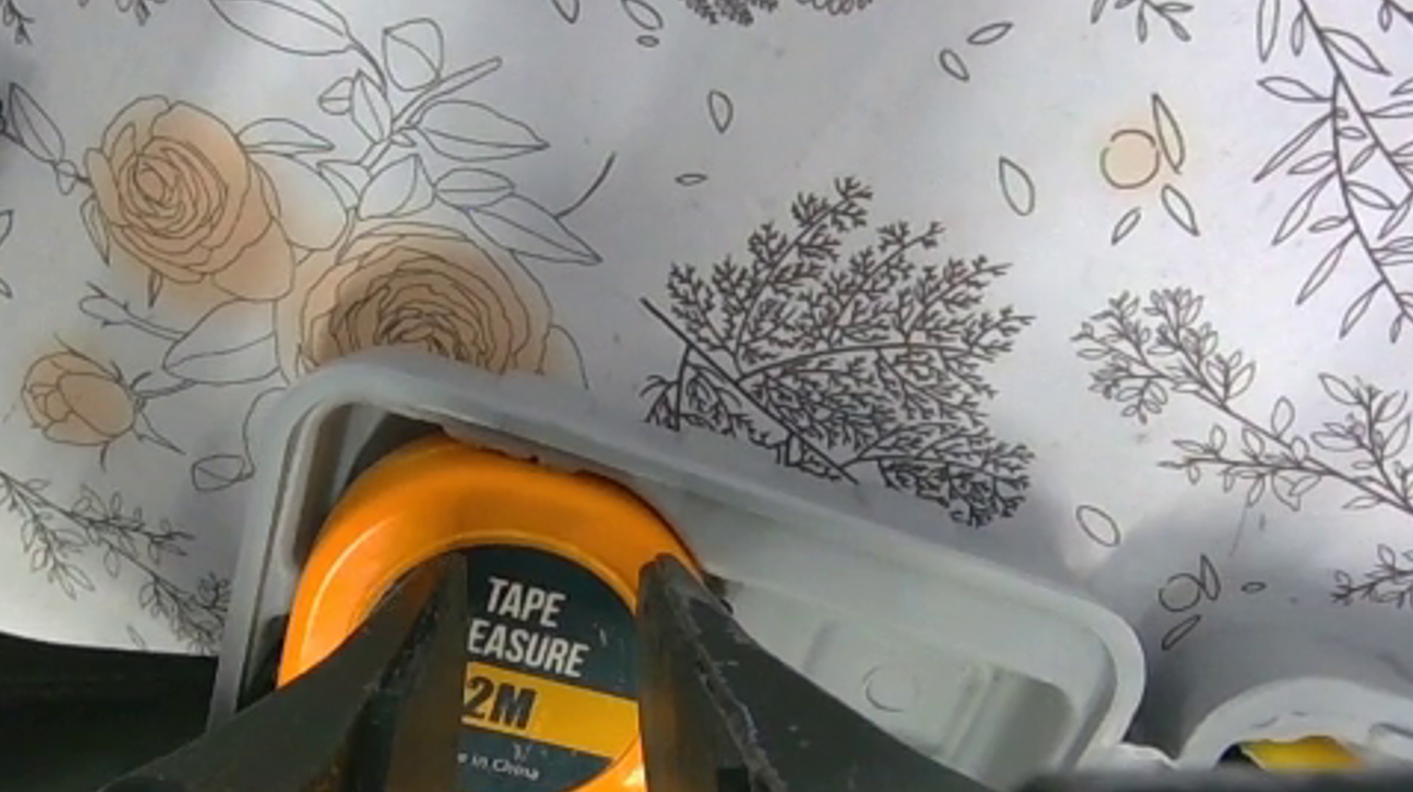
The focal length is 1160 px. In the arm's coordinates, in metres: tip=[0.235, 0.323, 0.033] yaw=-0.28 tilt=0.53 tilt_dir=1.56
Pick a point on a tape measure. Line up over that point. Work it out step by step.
Tape measure: at (554, 542)
Where the gripper would land: (550, 579)
Gap right in the image ≈ 0.001 m
Gap up in the image ≈ 0.005 m
Image right, in the arm's axes = (cos(yaw), sin(yaw)) = (cos(-0.28), sin(-0.28)) = (0.961, -0.276)
Image up, in the arm's axes = (-sin(yaw), cos(yaw)) = (0.276, 0.961)
Move = gap right × image right + gap up × image up = 0.001 × (0.961, -0.276) + 0.005 × (0.276, 0.961) = (0.002, 0.005) m
Target = tip + move = (0.235, 0.323) + (0.002, 0.005) = (0.237, 0.328) m
Distance to move = √(0.002² + 0.005²) = 0.005 m
Lined up to begin with (within 0.02 m)? 0.005 < 0.02, so yes
